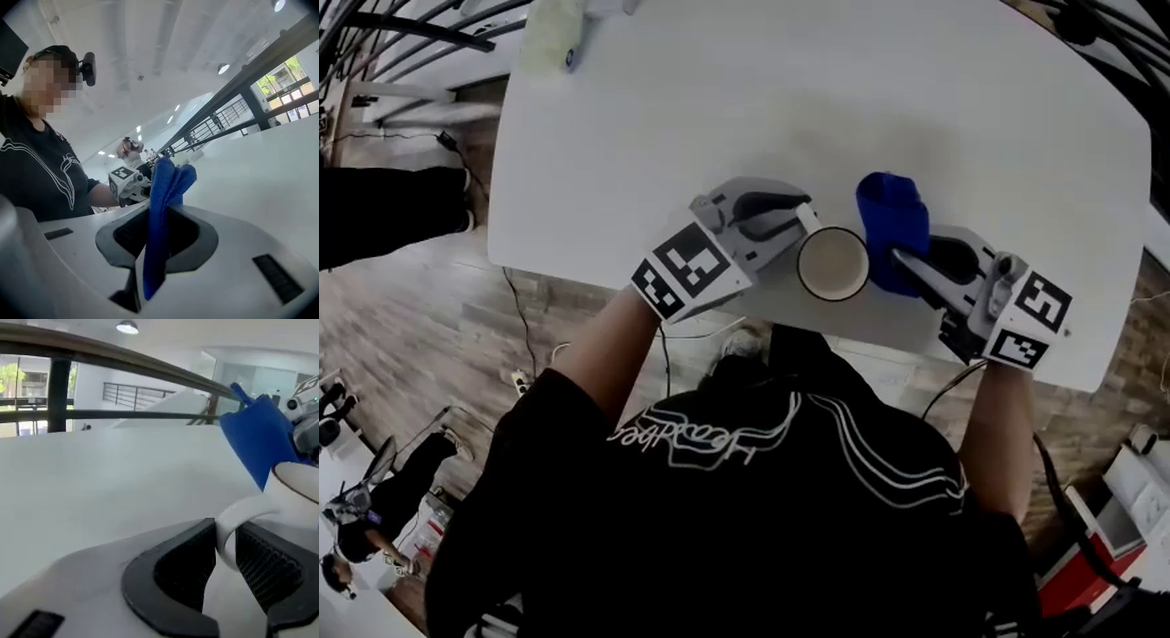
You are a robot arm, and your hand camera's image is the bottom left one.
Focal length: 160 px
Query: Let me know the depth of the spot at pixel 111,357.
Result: 46.5 centimeters.
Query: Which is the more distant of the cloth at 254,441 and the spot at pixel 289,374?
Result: The spot at pixel 289,374.
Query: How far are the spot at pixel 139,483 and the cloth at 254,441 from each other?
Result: 18.0 centimeters.
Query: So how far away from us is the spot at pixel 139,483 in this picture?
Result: 25.4 centimeters.
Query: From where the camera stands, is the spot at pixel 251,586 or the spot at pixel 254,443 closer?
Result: The spot at pixel 251,586.
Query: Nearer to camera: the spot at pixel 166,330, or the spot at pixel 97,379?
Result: The spot at pixel 166,330.
